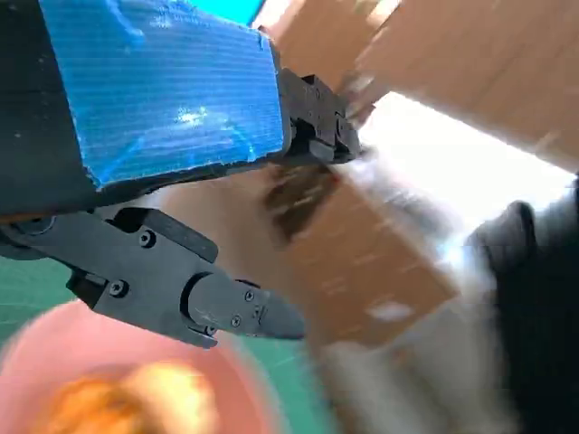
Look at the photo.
1. Of the two, the point at (503, 102) and the point at (273, 203), which is closest to the camera?
A: the point at (503, 102) B: the point at (273, 203)
A
2. How far apart, point to point, are the point at (56, 312) and the point at (356, 46)?
A: 3.4 meters B: 1.4 meters C: 2.2 meters
A
3. Find the distance between the point at (335, 330) and the camera.
A: 1.9 meters B: 3.0 meters C: 4.5 meters D: 1.3 meters
A
